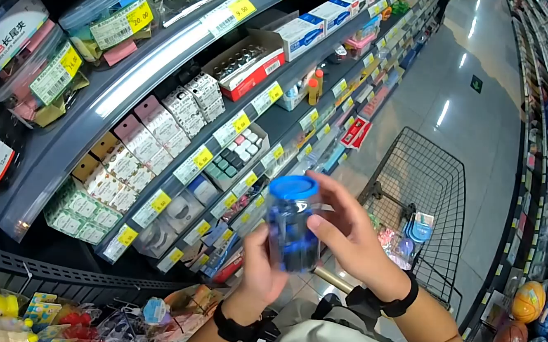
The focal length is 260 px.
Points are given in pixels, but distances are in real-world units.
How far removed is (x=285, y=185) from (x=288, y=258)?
0.09 meters

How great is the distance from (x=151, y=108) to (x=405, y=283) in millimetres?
485

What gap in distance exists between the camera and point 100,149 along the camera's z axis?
36.2cm

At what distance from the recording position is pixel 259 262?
0.31 metres

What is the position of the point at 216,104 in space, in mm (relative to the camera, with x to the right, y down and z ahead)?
(-110, -131, 475)

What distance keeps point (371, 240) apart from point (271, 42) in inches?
18.75

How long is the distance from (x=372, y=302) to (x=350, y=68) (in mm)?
822

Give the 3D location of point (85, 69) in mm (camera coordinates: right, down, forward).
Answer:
(-238, -136, 243)

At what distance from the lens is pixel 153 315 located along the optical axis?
47.6 cm

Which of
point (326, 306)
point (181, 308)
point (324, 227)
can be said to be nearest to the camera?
point (324, 227)

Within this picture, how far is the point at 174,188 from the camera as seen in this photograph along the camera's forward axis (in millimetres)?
480

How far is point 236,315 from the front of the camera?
0.32m

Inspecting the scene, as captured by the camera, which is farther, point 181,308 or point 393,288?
point 181,308

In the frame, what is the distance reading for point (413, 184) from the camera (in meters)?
1.16

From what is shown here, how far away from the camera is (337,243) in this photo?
266 millimetres

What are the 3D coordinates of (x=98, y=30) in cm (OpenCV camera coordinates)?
(-18.9, -16.0, 20.0)

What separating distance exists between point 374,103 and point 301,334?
4.855 feet

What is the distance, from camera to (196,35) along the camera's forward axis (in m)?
0.29

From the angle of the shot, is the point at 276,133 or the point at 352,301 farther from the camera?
the point at 276,133

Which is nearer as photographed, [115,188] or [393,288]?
[393,288]

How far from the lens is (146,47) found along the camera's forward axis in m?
0.26

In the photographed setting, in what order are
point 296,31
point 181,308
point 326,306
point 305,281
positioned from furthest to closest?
point 305,281, point 181,308, point 296,31, point 326,306

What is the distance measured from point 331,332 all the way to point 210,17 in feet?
1.60
